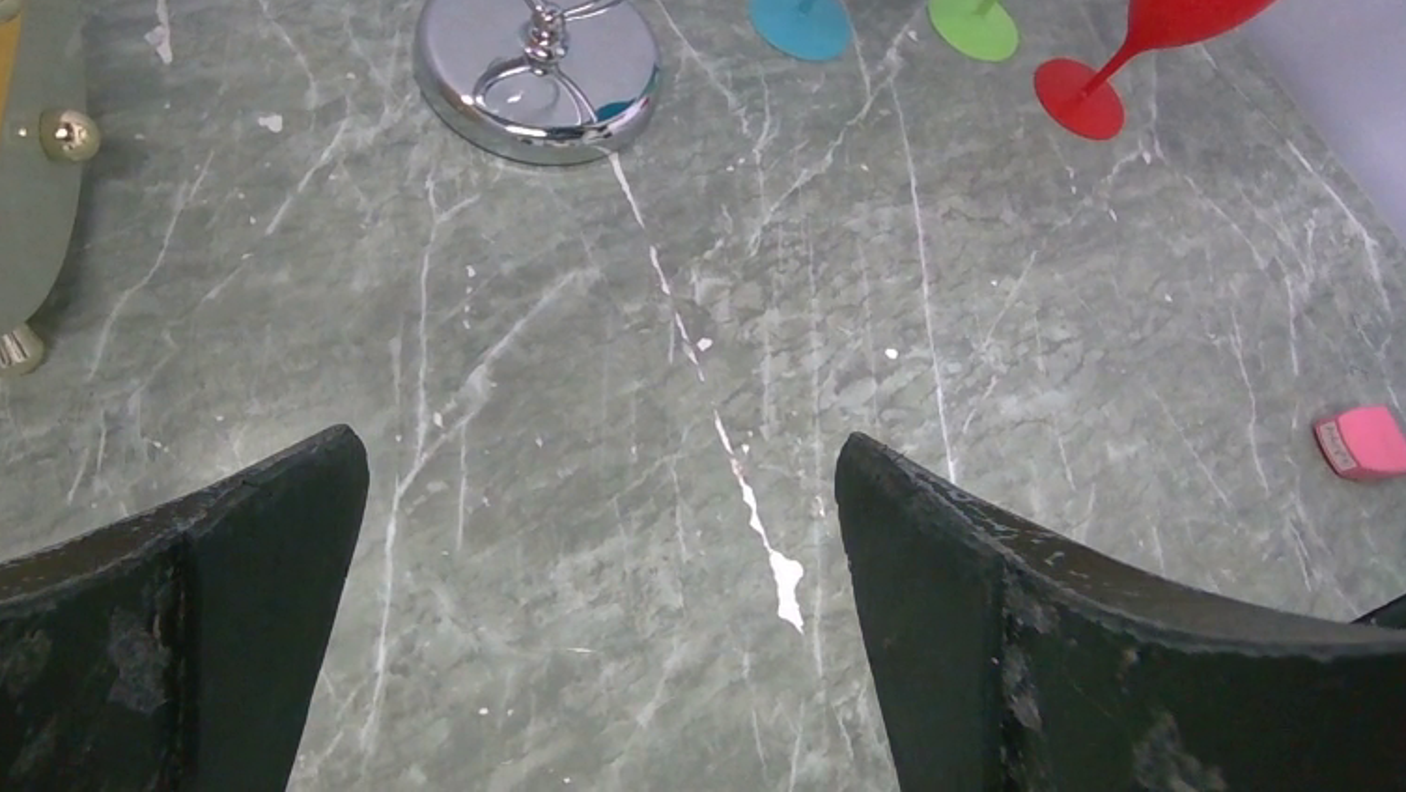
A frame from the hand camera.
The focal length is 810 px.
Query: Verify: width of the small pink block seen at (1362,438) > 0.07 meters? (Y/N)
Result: N
